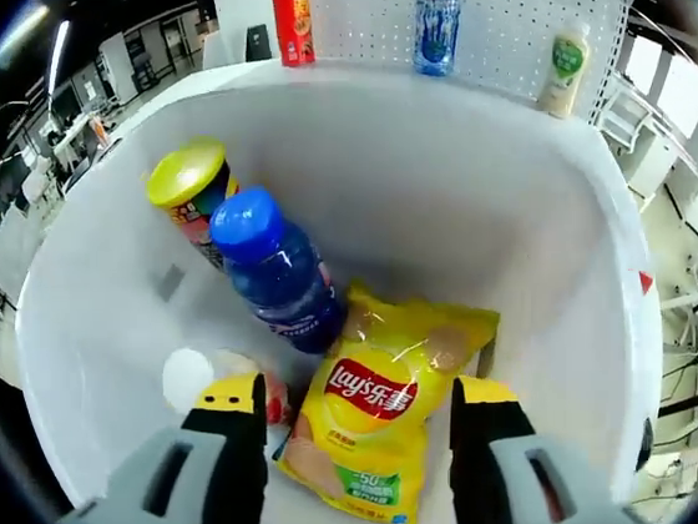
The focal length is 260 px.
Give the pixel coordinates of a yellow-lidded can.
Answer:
[187, 189]

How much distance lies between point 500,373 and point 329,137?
20.9 cm

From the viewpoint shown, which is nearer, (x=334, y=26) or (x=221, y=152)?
(x=221, y=152)

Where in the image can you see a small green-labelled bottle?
(564, 58)

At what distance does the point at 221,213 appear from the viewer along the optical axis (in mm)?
127

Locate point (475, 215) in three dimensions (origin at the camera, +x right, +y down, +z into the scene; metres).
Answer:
(0.089, -0.033, 0.168)

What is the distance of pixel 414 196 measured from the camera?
0.596 feet

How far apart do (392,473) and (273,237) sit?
16.4 centimetres

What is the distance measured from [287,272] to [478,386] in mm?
114

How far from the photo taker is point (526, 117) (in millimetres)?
254

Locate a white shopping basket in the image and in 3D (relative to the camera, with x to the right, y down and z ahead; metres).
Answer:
[573,213], at (0.126, -0.026, 0.106)

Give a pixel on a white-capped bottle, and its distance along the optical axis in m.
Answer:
(190, 376), 0.113 m

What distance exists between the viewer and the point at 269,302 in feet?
0.516

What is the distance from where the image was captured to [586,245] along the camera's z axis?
93mm

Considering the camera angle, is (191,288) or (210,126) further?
(191,288)

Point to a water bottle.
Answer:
(434,20)

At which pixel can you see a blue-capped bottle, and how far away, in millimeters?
[272,270], 142 millimeters

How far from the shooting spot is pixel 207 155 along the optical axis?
0.521 feet

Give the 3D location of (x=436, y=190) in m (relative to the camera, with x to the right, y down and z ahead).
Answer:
(0.061, -0.050, 0.170)

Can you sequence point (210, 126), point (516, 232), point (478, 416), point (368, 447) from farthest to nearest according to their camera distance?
point (210, 126)
point (516, 232)
point (368, 447)
point (478, 416)

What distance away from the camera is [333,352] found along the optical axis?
0.630 ft

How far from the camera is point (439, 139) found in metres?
0.146

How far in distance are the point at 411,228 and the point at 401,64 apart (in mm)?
365
